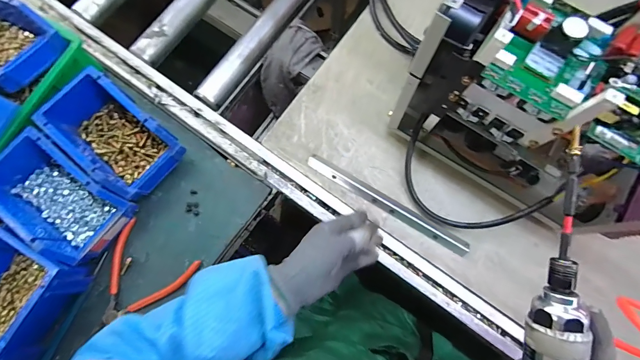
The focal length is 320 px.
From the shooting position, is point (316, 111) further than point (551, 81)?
Yes

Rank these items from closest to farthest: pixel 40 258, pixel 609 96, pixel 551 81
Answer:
1. pixel 609 96
2. pixel 551 81
3. pixel 40 258

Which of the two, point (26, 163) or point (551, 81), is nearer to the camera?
point (551, 81)

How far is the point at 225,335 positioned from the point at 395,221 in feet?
0.870

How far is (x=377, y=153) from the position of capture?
1.588 ft

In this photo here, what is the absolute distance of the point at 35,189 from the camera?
1.438 feet

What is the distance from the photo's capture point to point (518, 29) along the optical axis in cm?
29.9

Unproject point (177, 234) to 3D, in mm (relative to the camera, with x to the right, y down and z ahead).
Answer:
(-198, 75, 438)

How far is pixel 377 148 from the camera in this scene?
0.487m

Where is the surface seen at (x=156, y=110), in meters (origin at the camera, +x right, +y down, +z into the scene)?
(-0.251, -0.108, 0.486)

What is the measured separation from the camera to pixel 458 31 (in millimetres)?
298

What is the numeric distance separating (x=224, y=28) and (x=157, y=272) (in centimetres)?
67.2

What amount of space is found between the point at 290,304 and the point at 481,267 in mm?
273

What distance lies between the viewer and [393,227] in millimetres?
454

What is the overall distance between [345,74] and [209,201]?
291 millimetres

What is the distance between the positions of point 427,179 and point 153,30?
20.97 inches

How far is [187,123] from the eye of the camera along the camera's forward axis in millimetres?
500

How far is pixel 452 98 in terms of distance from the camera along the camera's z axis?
35.4 cm

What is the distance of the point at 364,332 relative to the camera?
42.8 cm

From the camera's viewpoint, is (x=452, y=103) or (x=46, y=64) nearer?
(x=452, y=103)

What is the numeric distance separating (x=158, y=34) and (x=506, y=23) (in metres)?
0.540

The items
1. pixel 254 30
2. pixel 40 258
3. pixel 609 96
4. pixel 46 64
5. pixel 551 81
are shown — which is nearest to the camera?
pixel 609 96

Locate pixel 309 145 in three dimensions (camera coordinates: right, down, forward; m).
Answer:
(-0.015, -0.053, 0.485)
